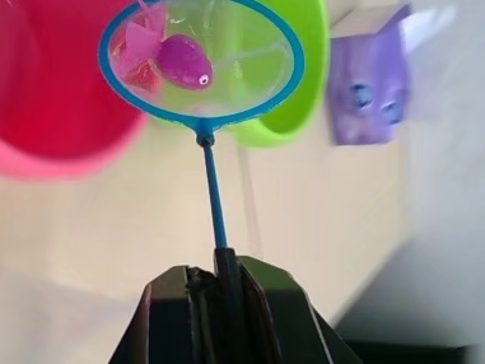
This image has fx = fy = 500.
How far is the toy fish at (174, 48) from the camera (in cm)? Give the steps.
True size ≈ 3.1 cm
Edges: (125, 40), (204, 53)
Apparent size = √((204 − 125)² + (53 − 40)²) = 80 px
Distance = focal length × true size ÷ apparent size = 500 × 3.1 ÷ 80 = 19.4 cm
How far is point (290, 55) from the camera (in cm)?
18.6
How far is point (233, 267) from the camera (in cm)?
8.7
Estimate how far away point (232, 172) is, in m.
0.391
